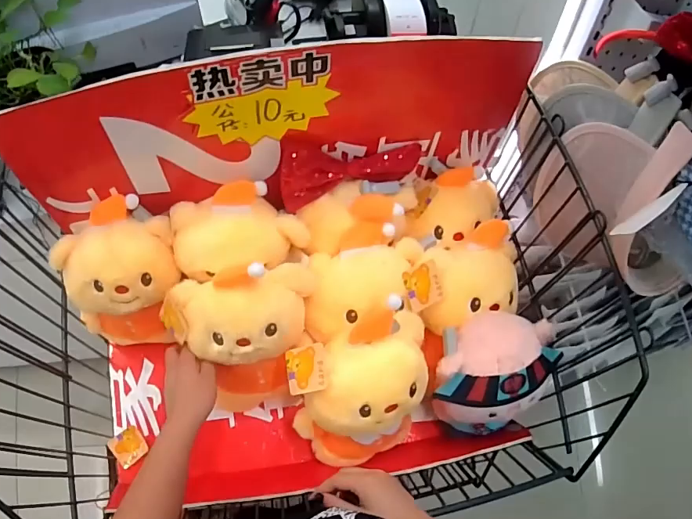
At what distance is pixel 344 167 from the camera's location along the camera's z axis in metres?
0.557

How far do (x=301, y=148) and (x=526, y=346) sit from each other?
336 mm

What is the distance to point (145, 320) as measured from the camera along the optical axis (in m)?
0.586

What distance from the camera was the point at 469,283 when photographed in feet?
1.897

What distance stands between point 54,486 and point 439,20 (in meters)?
1.701

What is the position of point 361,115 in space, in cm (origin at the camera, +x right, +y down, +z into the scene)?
(3.0, -20.3, 66.8)

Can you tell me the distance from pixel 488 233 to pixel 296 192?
24.8 centimetres

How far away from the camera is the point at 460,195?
62.6 centimetres

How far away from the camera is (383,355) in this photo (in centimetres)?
49.7

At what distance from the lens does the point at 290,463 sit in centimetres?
61.2

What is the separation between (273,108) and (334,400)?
0.302 m

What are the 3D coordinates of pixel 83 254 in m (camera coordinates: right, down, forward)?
(-0.300, -0.011, 0.500)

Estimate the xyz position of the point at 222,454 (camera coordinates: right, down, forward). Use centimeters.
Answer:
(-15.8, 26.3, 59.8)

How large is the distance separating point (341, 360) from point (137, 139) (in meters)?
0.308

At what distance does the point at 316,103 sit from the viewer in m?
0.466

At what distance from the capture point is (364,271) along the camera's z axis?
557 millimetres

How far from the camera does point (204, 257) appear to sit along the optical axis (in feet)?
1.732
